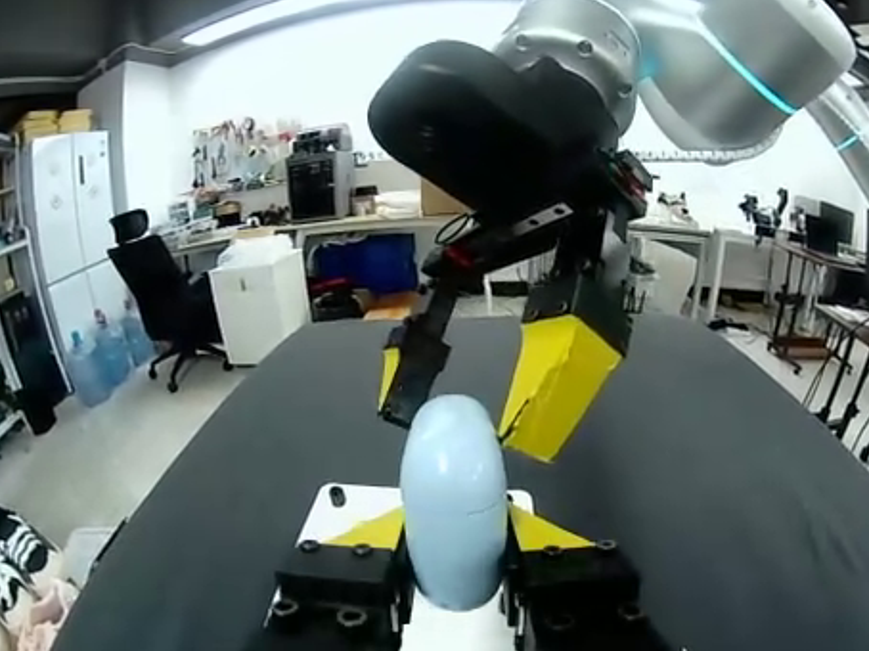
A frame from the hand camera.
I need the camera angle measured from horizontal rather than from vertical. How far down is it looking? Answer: Roughly 21°.
